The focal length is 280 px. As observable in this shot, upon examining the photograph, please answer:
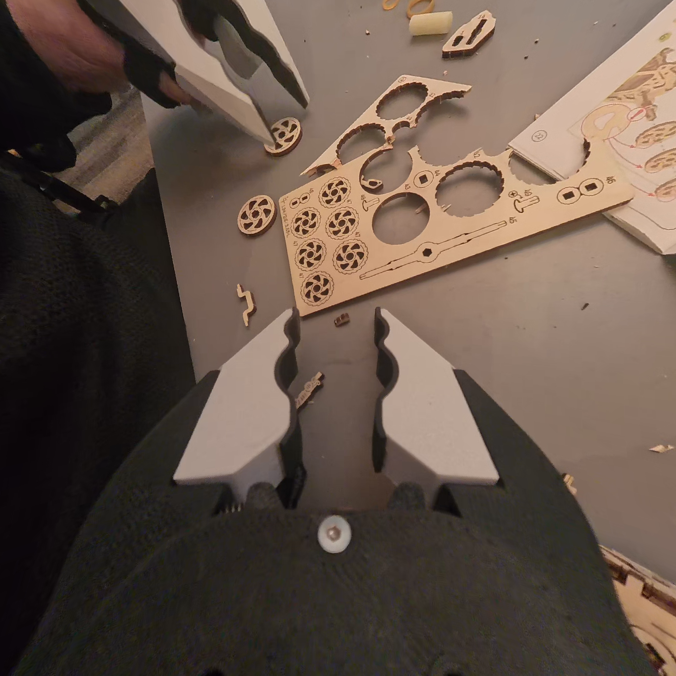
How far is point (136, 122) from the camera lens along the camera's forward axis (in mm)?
1750

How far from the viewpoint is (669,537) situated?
9.9cm

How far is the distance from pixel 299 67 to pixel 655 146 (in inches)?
9.70

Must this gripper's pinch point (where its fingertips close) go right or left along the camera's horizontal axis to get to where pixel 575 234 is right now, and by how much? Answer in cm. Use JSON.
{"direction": "right", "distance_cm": 11.0}

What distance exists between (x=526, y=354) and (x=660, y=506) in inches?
2.62

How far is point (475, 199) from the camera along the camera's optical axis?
0.502ft

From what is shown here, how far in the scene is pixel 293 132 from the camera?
210 mm

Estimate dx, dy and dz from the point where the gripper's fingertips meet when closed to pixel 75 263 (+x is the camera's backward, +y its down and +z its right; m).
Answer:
(-0.011, -0.028, -0.151)

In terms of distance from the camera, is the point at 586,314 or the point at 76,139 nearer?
the point at 586,314

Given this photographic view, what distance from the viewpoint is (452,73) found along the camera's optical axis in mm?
178

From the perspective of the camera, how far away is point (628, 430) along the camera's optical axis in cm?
10.9

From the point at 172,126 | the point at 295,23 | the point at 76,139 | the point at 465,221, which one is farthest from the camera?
the point at 76,139

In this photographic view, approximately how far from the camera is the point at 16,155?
0.495 m

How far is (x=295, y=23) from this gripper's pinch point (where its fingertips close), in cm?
28.1

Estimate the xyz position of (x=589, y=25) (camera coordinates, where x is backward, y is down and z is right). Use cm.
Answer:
(-15.3, -16.9, 13.6)

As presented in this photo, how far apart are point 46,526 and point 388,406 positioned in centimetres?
16.4

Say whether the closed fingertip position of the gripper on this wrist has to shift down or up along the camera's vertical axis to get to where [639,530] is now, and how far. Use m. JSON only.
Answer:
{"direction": "down", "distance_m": 0.084}

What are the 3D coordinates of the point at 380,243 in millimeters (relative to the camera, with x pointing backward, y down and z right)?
(-161, -54, 24)

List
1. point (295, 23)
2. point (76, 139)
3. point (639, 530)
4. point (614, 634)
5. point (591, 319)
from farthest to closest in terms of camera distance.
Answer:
1. point (76, 139)
2. point (295, 23)
3. point (591, 319)
4. point (639, 530)
5. point (614, 634)

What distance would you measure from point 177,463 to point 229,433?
0.012 metres

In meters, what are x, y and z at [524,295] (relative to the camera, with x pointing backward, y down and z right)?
(-0.134, -0.020, 0.088)

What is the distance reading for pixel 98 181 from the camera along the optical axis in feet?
5.672

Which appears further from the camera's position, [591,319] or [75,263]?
[75,263]

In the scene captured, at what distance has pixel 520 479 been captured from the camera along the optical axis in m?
0.062

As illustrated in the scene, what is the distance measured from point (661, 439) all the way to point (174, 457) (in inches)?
6.42

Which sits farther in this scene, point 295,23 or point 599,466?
point 295,23

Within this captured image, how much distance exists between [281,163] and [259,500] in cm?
22.9
